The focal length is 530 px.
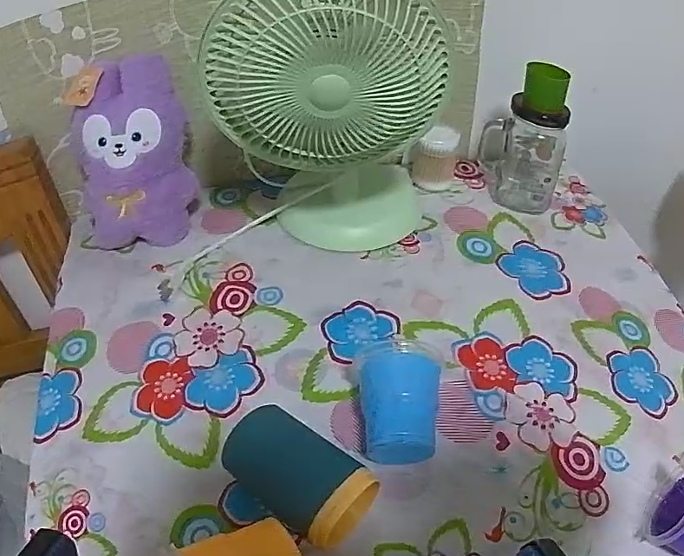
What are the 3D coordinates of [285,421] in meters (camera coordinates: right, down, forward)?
(-0.041, 0.106, 0.383)

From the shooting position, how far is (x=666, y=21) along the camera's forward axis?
63.2 centimetres

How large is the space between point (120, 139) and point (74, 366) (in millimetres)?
249

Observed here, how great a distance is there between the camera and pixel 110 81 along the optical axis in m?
0.528

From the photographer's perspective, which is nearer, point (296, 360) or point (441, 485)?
point (441, 485)

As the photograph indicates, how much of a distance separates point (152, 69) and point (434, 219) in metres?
0.371

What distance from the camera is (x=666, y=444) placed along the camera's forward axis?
1.370 feet

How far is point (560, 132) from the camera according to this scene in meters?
0.578

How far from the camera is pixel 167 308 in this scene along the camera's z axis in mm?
536

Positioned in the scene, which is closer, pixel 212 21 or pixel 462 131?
pixel 212 21

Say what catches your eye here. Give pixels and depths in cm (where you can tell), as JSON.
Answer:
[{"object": "glass jar", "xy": [531, 153]}, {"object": "green desk fan", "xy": [326, 95], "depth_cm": 41.9}, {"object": "purple plush rabbit", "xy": [133, 152], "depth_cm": 53.9}]

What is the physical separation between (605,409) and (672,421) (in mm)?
78

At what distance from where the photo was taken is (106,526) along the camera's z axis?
1.184 feet

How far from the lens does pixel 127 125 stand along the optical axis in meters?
0.533

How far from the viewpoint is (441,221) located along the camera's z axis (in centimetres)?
63.9

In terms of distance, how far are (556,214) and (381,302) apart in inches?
11.61

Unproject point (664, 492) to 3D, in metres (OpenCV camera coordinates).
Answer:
(0.293, 0.171, 0.382)

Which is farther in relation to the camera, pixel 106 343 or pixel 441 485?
pixel 106 343
